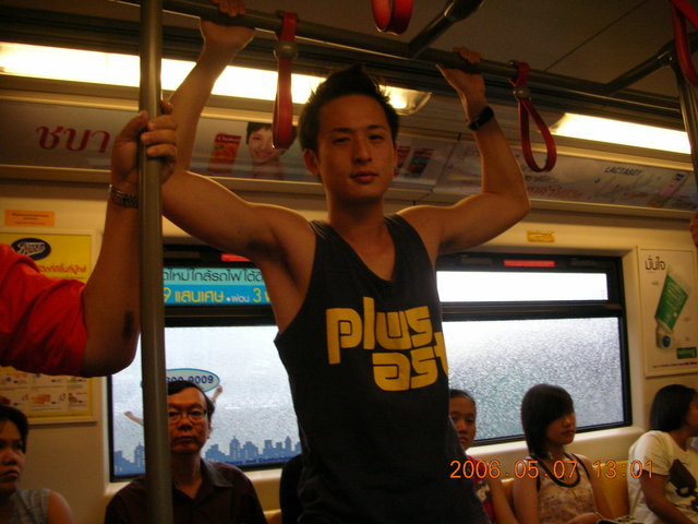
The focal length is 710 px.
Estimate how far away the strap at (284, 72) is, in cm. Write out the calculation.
Opposite edges: (286, 12), (283, 150)
Physical size ≈ 27.5 cm
Size in pixels = sqrt((286 - 283)^2 + (150 - 12)^2) = 138 px
Distance from the camera = focal length * physical size / size in pixels = 710 * 27.5 / 138 = 141.5 cm
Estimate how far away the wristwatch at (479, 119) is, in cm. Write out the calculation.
Opposite edges: (492, 108), (471, 130)
Physical size ≈ 7.0 cm
Size in pixels = sqrt((492 - 471)^2 + (130 - 108)^2) = 30 px
Distance from the camera = focal length * physical size / size in pixels = 710 * 7.0 / 30 = 165.7 cm
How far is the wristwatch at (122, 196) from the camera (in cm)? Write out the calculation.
Opposite edges: (108, 192), (139, 205)
Physical size ≈ 5.7 cm
Size in pixels = sqrt((139 - 108)^2 + (205 - 192)^2) = 34 px
Distance from the camera = focal length * physical size / size in pixels = 710 * 5.7 / 34 = 119.0 cm
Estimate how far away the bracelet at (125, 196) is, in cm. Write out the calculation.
Opposite edges: (108, 191), (139, 204)
Physical size ≈ 5.8 cm
Size in pixels = sqrt((139 - 108)^2 + (204 - 191)^2) = 34 px
Distance from the camera = focal length * physical size / size in pixels = 710 * 5.8 / 34 = 121.1 cm
